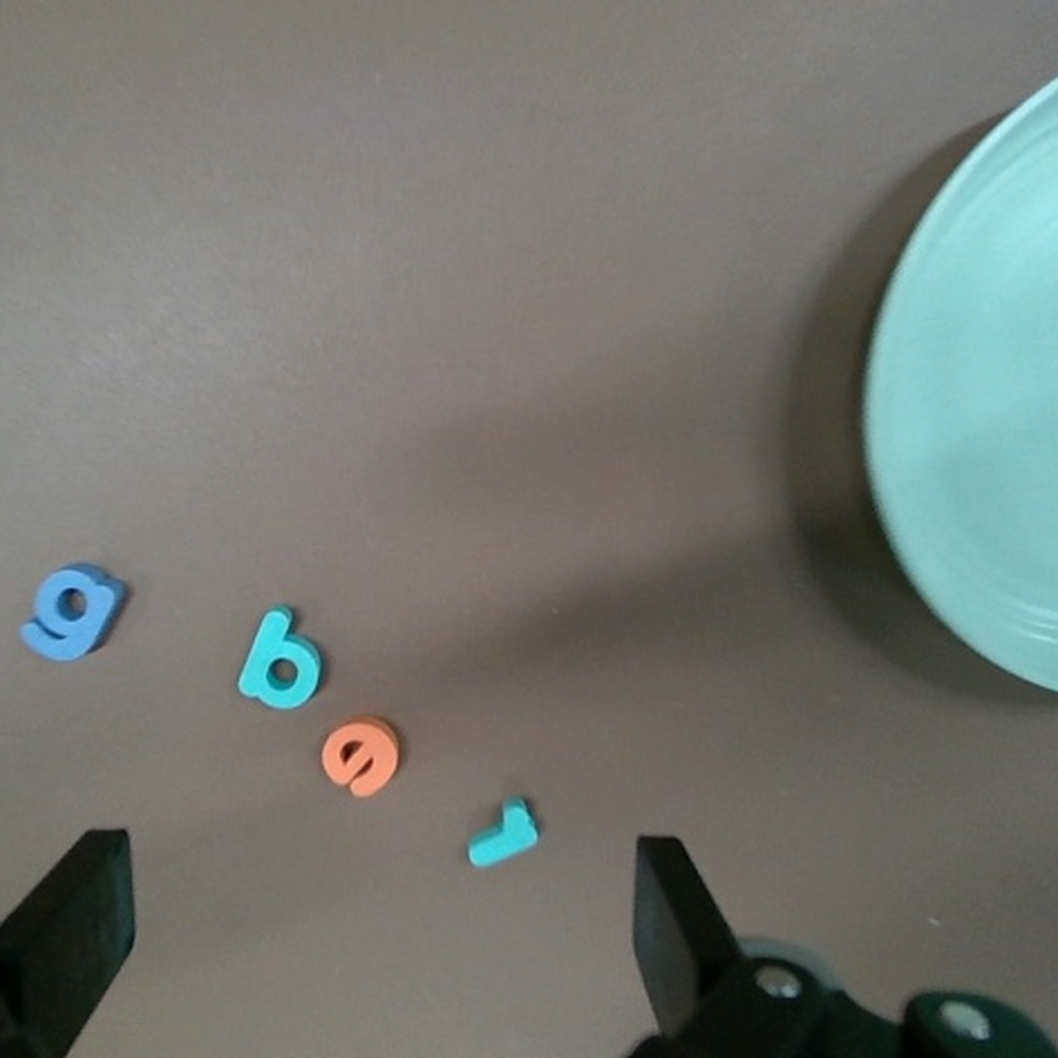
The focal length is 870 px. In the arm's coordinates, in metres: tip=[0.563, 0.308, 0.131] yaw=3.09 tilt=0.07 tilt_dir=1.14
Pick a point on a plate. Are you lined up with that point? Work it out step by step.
Plate: at (1012, 379)
Going straight down, the gripper lands at: (423, 643)
Gap right in the picture ≈ 0.188 m
Gap up in the picture ≈ 0.088 m
Picture right, in the arm's axes = (cos(yaw), sin(yaw)) = (cos(3.09), sin(3.09)) = (-0.999, 0.052)
Picture up, in the arm's axes = (-sin(yaw), cos(yaw)) = (-0.052, -0.999)
Move = gap right × picture right + gap up × picture up = 0.188 × (-0.999, 0.052) + 0.088 × (-0.052, -0.999) = (-0.192, -0.078) m
Goal = tip + move = (0.563, 0.308) + (-0.192, -0.078) = (0.371, 0.230) m
Length of the move = √((-0.192)² + (-0.078)²) = 0.207 m
Lined up (within 0.02 m)? 0.207 ≥ 0.02, so no
